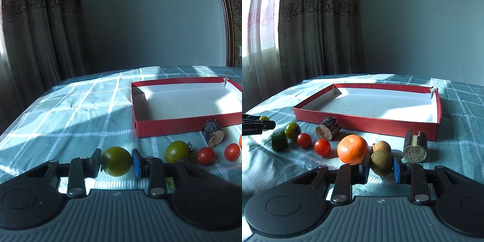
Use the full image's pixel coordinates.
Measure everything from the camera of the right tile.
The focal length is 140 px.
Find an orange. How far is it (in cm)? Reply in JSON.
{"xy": [352, 149], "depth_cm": 17.5}
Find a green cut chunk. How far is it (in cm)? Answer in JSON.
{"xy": [279, 143], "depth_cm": 19.7}
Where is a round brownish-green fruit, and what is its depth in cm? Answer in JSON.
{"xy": [381, 162], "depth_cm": 12.6}
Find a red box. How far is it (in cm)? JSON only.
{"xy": [367, 123], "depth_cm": 23.9}
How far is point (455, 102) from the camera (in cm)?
35.4
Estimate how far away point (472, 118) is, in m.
0.276
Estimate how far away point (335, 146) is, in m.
0.224
